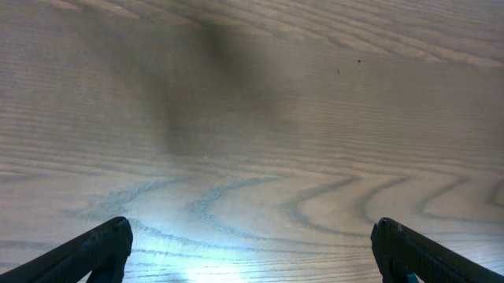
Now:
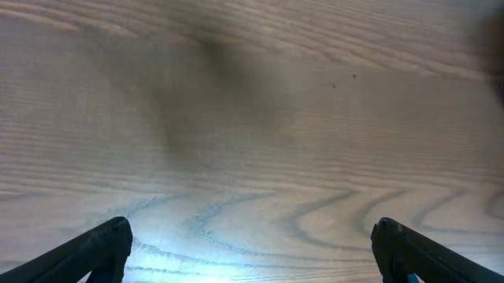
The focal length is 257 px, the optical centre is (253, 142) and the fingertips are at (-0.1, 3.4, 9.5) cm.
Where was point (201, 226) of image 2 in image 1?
[203, 209]
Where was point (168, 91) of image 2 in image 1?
[170, 74]
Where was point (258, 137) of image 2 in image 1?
[261, 122]
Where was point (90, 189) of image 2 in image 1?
[92, 171]
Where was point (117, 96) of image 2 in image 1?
[119, 78]
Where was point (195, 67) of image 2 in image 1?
[197, 50]
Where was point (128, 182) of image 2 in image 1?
[130, 165]
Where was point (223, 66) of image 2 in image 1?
[225, 49]
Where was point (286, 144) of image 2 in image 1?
[288, 129]
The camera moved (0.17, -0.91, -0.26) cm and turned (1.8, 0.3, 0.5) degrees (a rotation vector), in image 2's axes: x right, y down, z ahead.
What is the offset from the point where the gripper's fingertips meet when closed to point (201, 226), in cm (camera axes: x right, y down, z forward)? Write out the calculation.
Same point in image 1: (203, 209)
Lens distortion: small
With the camera's turn undone = (203, 209) rotated by (-1.8, -0.3, -0.5) degrees = (202, 218)
Shift in y = 218 - 226 = -8 px, too small to triangulate
Depth ≈ 28.9 cm
Right of the camera = (x - centre x) × depth / focal length = (201 - 253) × 28.9 / 257 = -5.8 cm
Down from the camera = (y - centre y) × depth / focal length = (226 - 142) × 28.9 / 257 = 9.4 cm
From the fingertips = (right, down, depth) - fingertips = (-5.8, 9.4, 28.9) - (-0.1, 3.4, 9.5) = (-5.7, 6.0, 19.4) cm
Between the fingers? no
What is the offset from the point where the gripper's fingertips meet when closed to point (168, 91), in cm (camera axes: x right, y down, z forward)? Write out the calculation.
Same point in image 1: (170, 74)
Lens distortion: small
With the camera's turn undone = (170, 74) rotated by (-1.8, -0.3, -0.5) degrees = (169, 83)
Shift in y = 83 - 91 = -8 px, too small to triangulate
Depth ≈ 29.9 cm
Right of the camera = (x - centre x) × depth / focal length = (168 - 253) × 29.9 / 257 = -9.9 cm
Down from the camera = (y - centre y) × depth / focal length = (91 - 142) × 29.9 / 257 = -5.9 cm
From the fingertips = (right, down, depth) - fingertips = (-9.9, -5.9, 29.9) - (-0.1, 3.4, 9.5) = (-9.8, -9.3, 20.4) cm
Between the fingers? no
